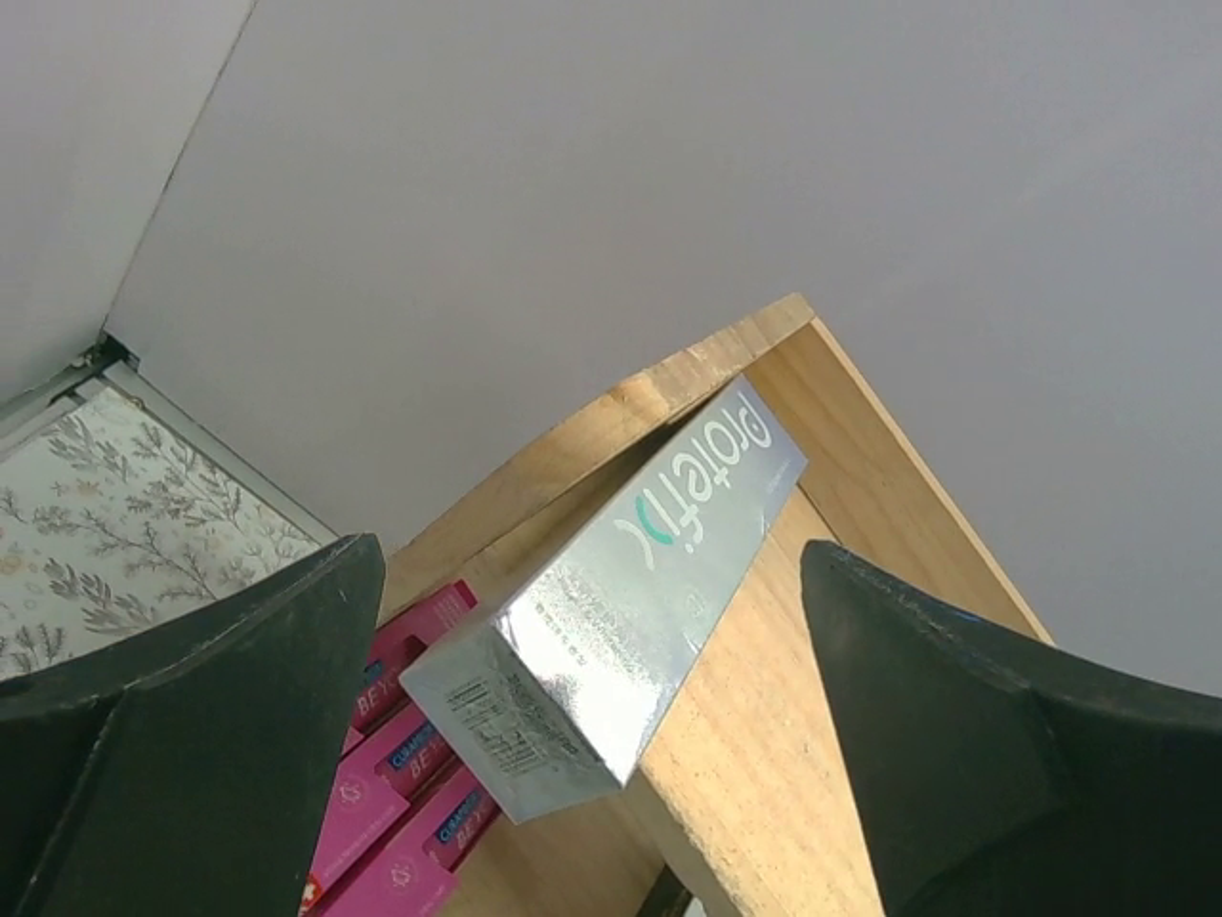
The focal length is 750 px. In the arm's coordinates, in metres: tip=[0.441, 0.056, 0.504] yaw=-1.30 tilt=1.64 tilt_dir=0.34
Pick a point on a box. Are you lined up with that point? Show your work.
Box: at (548, 688)
Where the gripper would land if lowered vertically: (540, 588)
Offset right in the image ≈ 0.005 m
Offset up in the image ≈ -0.020 m
Image right, in the arm's axes = (cos(yaw), sin(yaw)) = (cos(-1.30), sin(-1.30)) = (0.267, -0.964)
Image up, in the arm's axes = (-sin(yaw), cos(yaw)) = (0.964, 0.267)
Move = offset right × image right + offset up × image up = 0.005 × (0.267, -0.964) + (-0.020) × (0.964, 0.267) = (-0.018, -0.010) m
Goal = tip + move = (0.441, 0.056) + (-0.018, -0.010) = (0.423, 0.046) m
Distance to move = √((-0.018)² + (-0.010)²) = 0.021 m
Lined up (within 0.02 m)? 0.021 ≥ 0.02, so no
